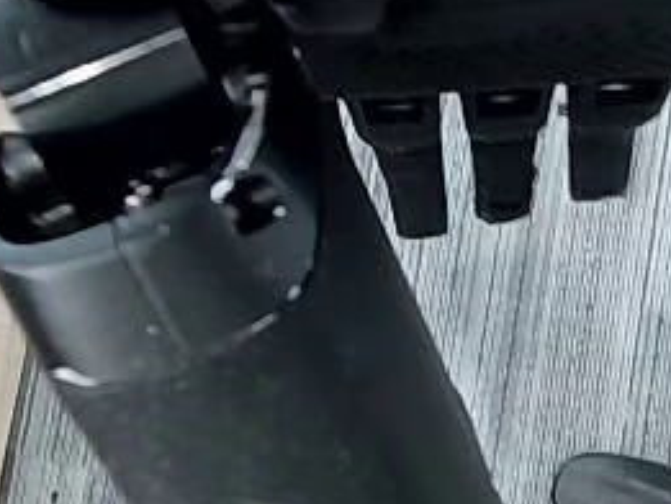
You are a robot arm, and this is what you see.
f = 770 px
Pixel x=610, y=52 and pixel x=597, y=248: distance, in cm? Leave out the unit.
54.8
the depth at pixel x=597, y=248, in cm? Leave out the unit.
58.4
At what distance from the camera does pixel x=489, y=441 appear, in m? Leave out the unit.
0.588
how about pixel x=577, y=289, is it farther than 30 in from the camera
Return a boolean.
False
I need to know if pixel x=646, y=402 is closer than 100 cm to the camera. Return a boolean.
True
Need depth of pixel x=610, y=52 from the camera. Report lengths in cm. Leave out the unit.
6.6
